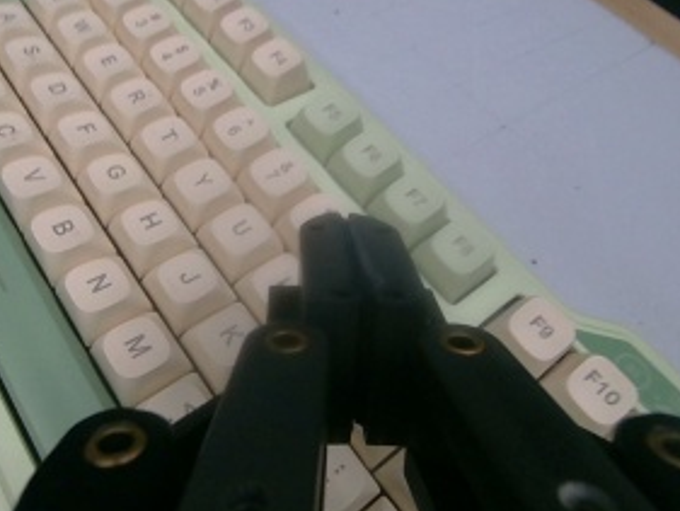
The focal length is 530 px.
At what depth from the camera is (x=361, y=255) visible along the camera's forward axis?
9.0 cm

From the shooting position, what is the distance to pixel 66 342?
0.374ft

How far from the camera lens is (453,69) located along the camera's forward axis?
0.257 metres

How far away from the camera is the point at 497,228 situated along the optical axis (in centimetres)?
20.6

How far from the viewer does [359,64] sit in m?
0.242

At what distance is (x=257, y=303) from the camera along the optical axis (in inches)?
5.11

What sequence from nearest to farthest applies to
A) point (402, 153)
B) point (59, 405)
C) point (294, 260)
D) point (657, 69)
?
point (59, 405), point (294, 260), point (402, 153), point (657, 69)

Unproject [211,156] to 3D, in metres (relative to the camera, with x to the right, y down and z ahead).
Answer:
(-0.039, -0.030, 0.155)

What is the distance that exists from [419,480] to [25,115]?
0.145 meters

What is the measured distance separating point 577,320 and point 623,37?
24.0 cm

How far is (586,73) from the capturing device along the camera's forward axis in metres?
0.284

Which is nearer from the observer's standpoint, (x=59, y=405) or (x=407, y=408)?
(x=407, y=408)

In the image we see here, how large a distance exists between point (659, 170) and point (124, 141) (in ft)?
0.767

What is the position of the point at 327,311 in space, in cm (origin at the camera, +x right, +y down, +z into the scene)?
(-0.2, 0.8, 7.9)

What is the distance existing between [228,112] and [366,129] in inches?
1.67

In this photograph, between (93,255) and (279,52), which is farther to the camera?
(279,52)

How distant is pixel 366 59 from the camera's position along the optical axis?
24.5 cm

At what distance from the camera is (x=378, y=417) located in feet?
0.264

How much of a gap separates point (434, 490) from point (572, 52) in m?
0.288

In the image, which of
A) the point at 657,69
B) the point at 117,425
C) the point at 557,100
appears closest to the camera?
the point at 117,425

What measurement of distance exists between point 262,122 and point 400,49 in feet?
0.419

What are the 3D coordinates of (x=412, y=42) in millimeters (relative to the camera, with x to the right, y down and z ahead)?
(36, -106, 261)

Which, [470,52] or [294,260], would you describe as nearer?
[294,260]
